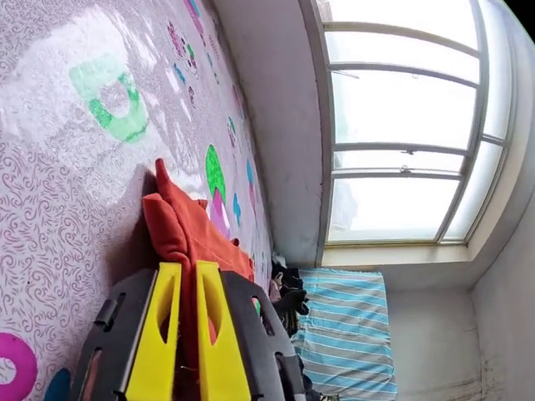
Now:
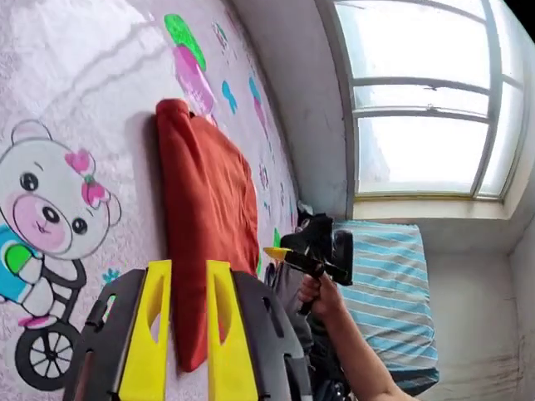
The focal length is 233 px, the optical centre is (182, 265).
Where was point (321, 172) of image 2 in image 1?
[295, 227]
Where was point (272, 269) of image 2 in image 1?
hidden
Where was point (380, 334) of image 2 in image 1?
[343, 373]
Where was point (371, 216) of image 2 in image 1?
[339, 263]
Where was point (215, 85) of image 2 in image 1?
[229, 209]
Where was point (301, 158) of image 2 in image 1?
[278, 215]
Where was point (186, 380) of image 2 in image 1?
out of view
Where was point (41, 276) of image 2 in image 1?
out of view
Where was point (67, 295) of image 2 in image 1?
out of view
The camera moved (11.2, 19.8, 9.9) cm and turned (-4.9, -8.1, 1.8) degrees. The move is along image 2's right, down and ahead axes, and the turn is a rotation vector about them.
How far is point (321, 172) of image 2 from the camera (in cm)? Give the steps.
Match in image 1: (295, 227)
Lens distortion: too large to triangulate
Depth by eye ≈ 141.4 cm
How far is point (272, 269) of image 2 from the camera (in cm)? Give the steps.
Match in image 1: hidden, so can't triangulate
Depth by eye ≈ 67.7 cm
